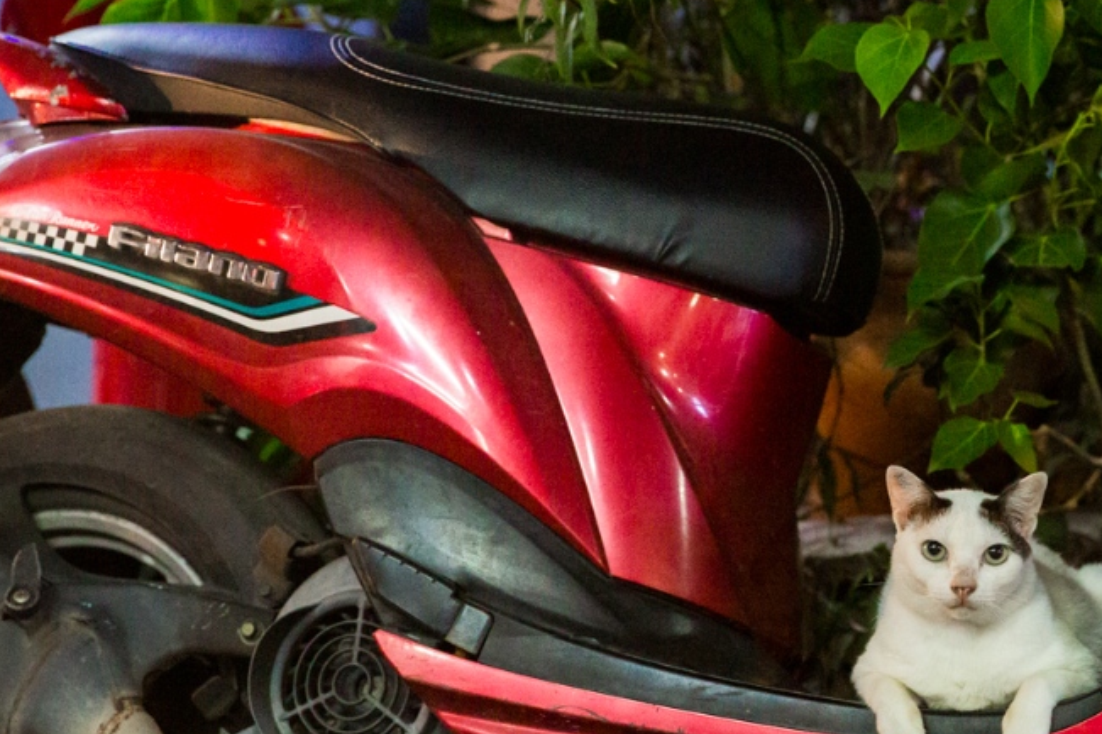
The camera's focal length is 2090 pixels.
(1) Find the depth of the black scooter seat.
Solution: 1.76 m, roughly.
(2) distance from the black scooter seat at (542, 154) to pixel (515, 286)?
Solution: The distance is about 0.11 m.
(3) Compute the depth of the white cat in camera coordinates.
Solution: 1.77 m or so.
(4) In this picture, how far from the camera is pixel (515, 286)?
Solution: 1.77 m, roughly.
